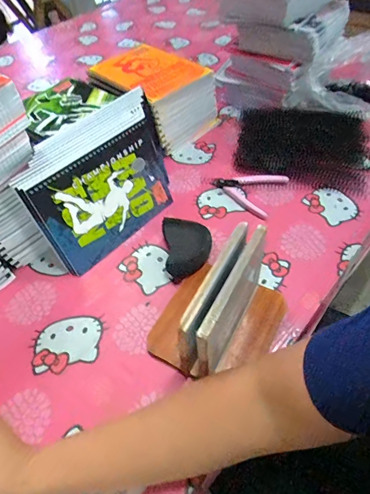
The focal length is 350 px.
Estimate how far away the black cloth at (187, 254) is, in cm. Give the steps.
Opposite edges: (177, 218), (177, 283)
Real size across the view ~ 9.5 cm
Size in pixels = 283 - 218 = 65 px
Distance = focal length * real size / size in pixels = 350 * 9.5 / 65 = 51.2 cm
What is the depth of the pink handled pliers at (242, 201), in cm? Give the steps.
Opposite edges: (212, 182), (288, 181)
Real size across the view ~ 12.9 cm
Size in pixels = sqrt((288 - 212)**2 + (182 - 181)**2) = 76 px
Distance = focal length * real size / size in pixels = 350 * 12.9 / 76 = 59.4 cm
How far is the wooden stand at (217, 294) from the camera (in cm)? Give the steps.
Opposite edges: (265, 227), (172, 366)
Real size across the view ~ 18.9 cm
Size in pixels = sqrt((265 - 172)**2 + (366 - 227)**2) = 167 px
Distance = focal length * real size / size in pixels = 350 * 18.9 / 167 = 39.6 cm
